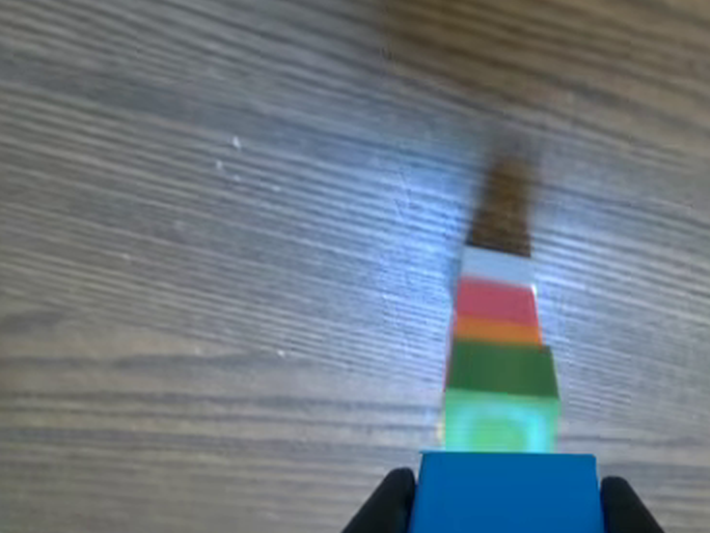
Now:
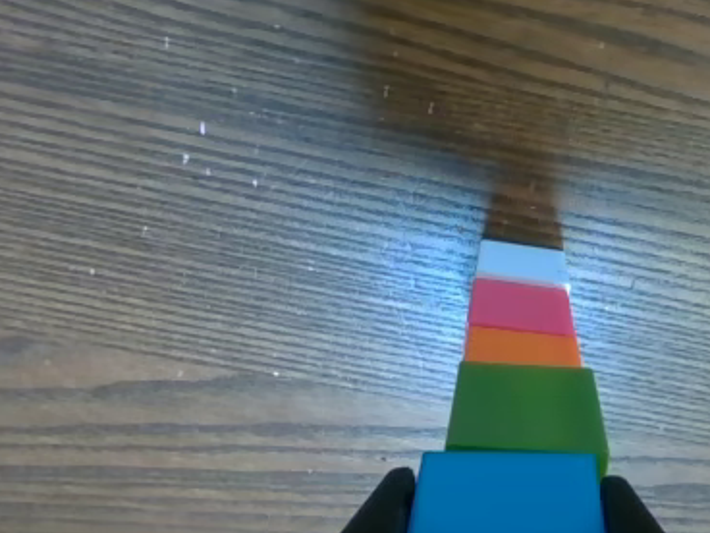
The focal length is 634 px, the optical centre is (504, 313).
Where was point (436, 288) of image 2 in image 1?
[424, 285]
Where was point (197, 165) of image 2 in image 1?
[228, 171]
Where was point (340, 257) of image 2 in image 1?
[344, 255]
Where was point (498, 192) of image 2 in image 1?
[480, 207]
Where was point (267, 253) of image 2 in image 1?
[282, 249]
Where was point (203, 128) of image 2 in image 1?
[236, 141]
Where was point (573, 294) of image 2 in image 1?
[538, 295]
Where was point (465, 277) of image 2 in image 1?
[449, 276]
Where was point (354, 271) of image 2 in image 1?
[354, 267]
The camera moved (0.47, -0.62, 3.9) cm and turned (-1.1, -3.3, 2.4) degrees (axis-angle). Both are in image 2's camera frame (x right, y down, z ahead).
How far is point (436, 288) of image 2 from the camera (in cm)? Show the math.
Match in image 1: (424, 285)
Lens distortion: small
Corrected for the turn = (424, 285) rotated by (1.1, 3.3, -2.4) degrees = (459, 276)
Disparity in x = 459 - 436 = 23 px
Pixels from centre = 459 - 504 = -45 px
Depth = (focal length * move right - pixels from centre * move ahead) / disparity = (634 * 0.47 - (-45) * 3.9) / 23 = (297.98 - (-175.5)) / 23 = 473.48 / 23 = 20.6 cm
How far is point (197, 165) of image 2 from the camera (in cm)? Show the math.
Match in image 1: (228, 171)
Lens distortion: small
Corrected for the turn = (228, 171) rotated by (1.1, 3.3, -2.4) degrees = (264, 172)
Disparity in x = 264 - 197 = 67 px
Pixels from centre = 264 - 504 = -240 px
Depth = (focal length * move right - pixels from centre * move ahead) / disparity = (634 * 0.47 - (-240) * 3.9) / 67 = (297.98 - (-936)) / 67 = 1233.98 / 67 = 18.4 cm
